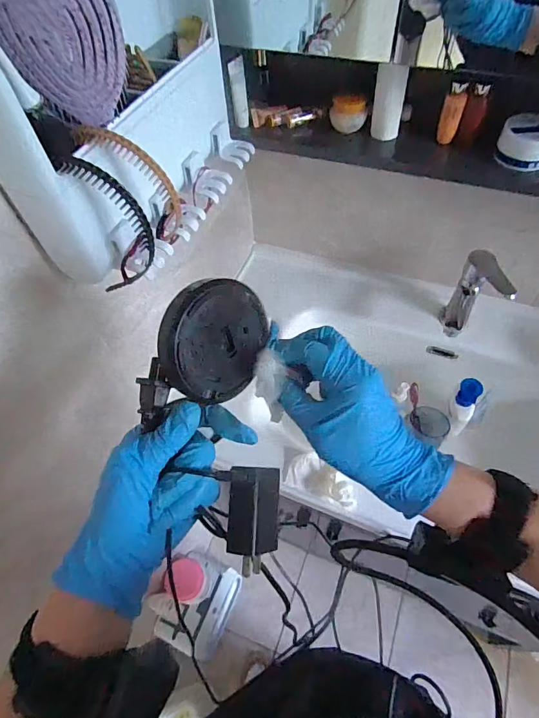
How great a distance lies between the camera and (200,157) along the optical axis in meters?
0.510

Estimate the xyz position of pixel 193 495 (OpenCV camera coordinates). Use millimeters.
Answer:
(-52, 94, 282)

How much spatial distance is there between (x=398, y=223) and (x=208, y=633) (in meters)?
1.113

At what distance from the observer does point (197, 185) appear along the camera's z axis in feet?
1.668

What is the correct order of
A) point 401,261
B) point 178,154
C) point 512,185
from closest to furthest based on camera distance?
point 178,154, point 512,185, point 401,261

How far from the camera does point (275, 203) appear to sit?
88.4cm

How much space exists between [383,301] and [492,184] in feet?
1.141

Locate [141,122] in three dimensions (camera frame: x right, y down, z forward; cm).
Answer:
(-12.7, -23.4, 40.8)

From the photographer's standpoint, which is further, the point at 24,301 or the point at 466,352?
the point at 466,352

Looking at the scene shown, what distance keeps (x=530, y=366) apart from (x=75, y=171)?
2.595ft

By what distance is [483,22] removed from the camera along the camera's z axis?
0.703m

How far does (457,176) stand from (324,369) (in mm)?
465

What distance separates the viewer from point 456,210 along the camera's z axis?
0.754 metres

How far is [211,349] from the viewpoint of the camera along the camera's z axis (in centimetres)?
27.3

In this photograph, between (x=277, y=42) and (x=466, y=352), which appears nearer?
(x=277, y=42)

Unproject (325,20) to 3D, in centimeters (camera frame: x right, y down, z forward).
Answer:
(9.8, -59.5, 72.4)

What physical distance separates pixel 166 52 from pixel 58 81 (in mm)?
233

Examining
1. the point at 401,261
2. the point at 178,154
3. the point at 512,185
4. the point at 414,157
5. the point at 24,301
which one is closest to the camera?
the point at 24,301

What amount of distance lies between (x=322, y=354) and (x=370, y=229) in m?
0.653

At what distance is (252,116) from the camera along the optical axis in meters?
0.630

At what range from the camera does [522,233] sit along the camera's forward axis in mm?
725

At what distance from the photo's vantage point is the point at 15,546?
19.83 inches

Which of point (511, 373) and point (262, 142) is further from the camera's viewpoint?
point (511, 373)
